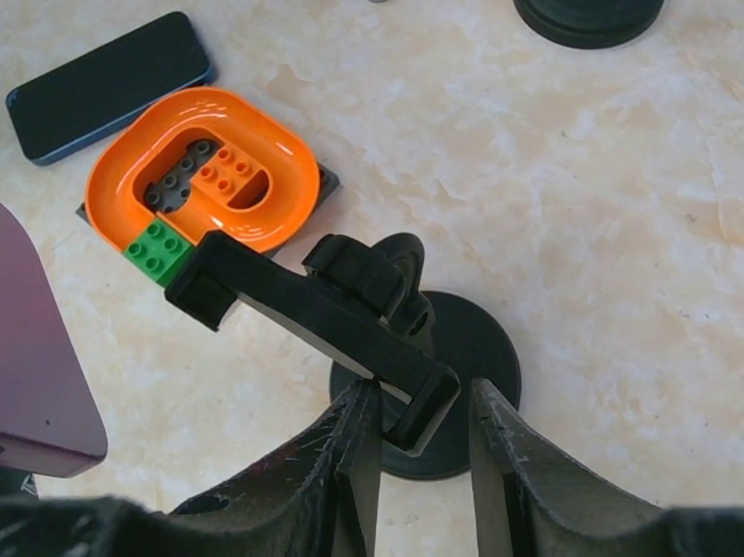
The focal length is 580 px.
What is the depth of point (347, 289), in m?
0.150
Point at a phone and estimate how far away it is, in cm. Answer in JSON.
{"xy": [82, 101], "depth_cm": 41.1}
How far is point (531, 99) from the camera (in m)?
0.404
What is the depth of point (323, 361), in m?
0.356
